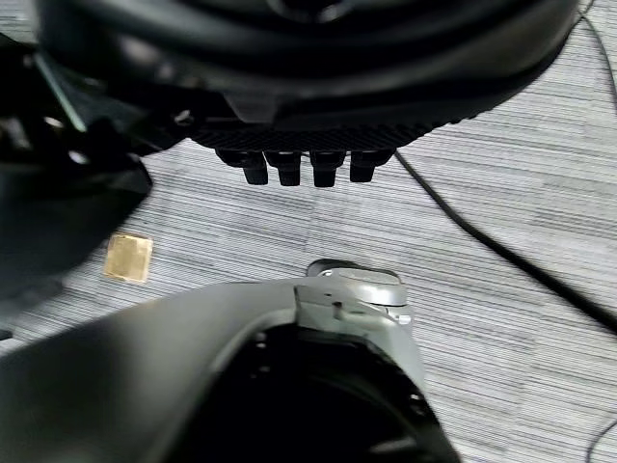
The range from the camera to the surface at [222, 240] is 66.7 cm.
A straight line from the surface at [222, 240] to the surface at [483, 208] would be 55.5 cm long.
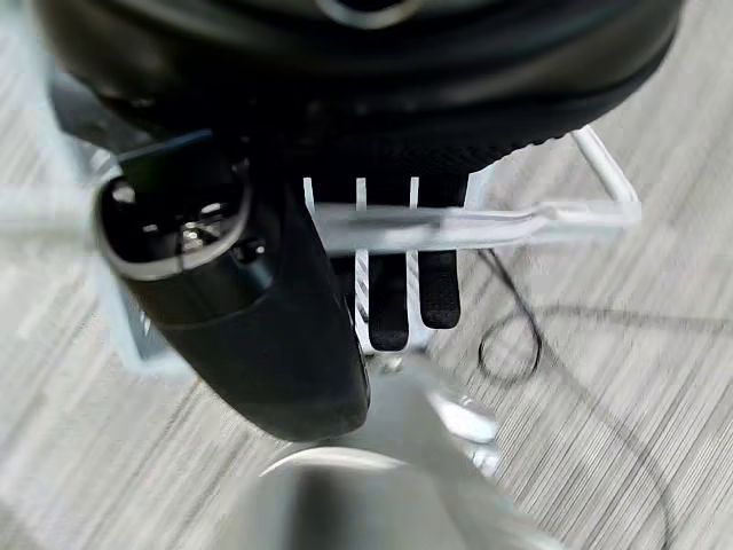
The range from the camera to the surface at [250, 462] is 63.1 cm.
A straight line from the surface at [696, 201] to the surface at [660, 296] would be 17.8 cm long.
